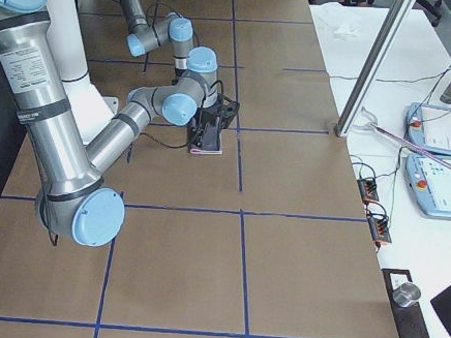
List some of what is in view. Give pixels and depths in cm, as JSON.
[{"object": "metal cup", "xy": [404, 295], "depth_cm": 107.8}, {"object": "aluminium frame post", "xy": [376, 64], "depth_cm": 118.5}]
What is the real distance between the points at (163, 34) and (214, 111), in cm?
47.9
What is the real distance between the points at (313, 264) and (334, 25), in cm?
159.3
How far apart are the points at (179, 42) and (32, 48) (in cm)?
80.1
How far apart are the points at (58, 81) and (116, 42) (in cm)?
129.1
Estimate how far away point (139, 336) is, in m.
1.00
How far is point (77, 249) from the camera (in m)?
1.16
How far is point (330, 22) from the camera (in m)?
2.10
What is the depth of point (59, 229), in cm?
77.6
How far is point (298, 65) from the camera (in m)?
1.71
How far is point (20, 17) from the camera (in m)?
0.57
